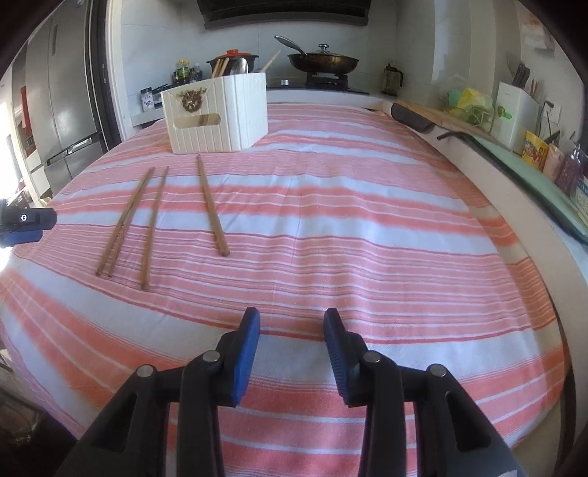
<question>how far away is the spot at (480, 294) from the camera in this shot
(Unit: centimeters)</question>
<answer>13.1 centimeters.</answer>
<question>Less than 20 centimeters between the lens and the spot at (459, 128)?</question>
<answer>Nope.</answer>
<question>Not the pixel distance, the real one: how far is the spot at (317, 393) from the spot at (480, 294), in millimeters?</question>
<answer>148 millimeters.</answer>
